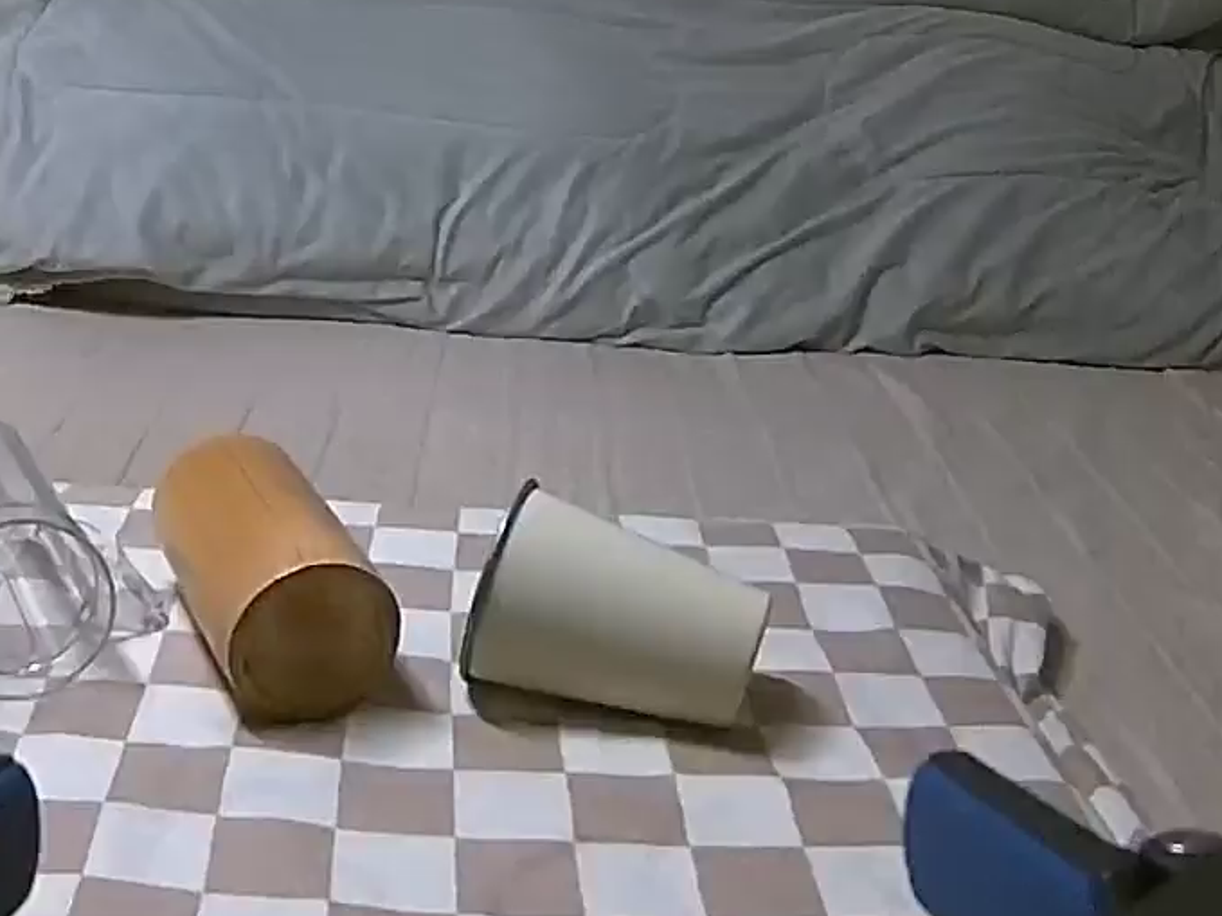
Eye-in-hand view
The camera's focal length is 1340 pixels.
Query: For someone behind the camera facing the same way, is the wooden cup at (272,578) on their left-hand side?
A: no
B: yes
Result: B
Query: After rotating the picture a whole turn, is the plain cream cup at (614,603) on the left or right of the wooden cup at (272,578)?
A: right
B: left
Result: A
